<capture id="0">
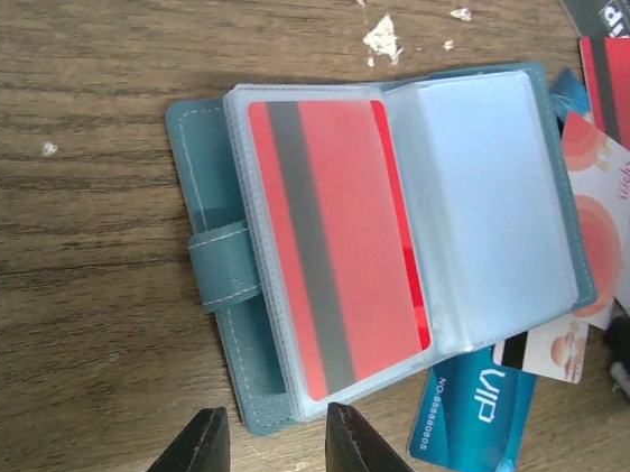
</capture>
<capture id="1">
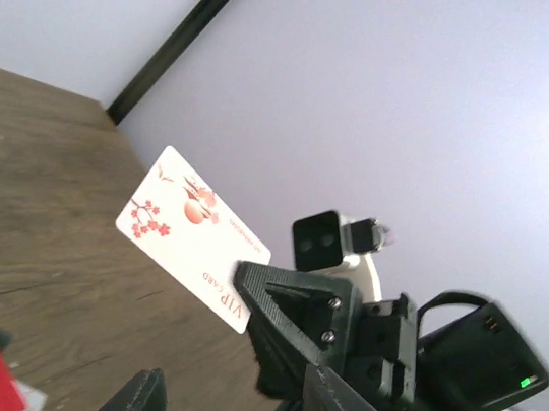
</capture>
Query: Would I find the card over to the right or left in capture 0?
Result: right
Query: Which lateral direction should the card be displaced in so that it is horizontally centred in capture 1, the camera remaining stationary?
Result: right
